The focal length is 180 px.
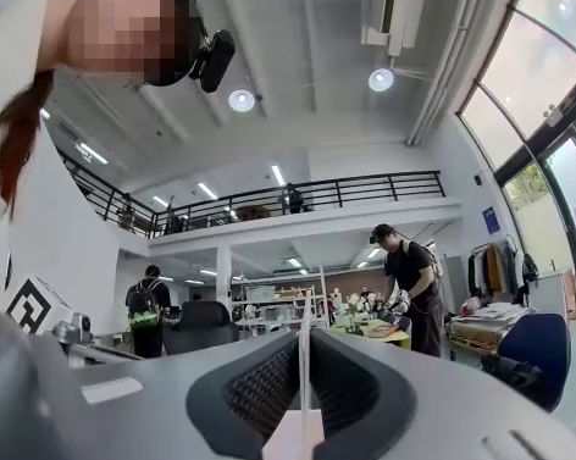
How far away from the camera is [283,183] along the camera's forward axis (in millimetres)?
7089

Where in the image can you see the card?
[302, 400]

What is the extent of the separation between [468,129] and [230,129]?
6.213m

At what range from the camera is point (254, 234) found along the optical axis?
3859mm

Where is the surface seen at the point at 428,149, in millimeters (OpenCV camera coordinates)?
(3655, -2209, 3878)

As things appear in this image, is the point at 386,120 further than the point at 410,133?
Yes

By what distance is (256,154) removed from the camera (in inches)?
195.05

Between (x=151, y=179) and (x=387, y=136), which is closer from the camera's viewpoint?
(x=387, y=136)

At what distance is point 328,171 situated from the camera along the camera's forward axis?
14.531 feet

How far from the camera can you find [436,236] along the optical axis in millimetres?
4008

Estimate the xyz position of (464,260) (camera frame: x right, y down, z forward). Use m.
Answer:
(3.827, 0.626, 2.954)

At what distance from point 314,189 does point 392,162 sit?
2.163 metres

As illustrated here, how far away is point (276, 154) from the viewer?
15.875 ft

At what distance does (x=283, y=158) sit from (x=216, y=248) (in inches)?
141.93

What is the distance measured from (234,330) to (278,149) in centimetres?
467.1

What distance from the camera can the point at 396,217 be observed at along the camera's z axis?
10.948 ft

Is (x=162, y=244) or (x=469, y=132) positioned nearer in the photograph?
(x=469, y=132)

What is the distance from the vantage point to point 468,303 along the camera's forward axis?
76.24 inches
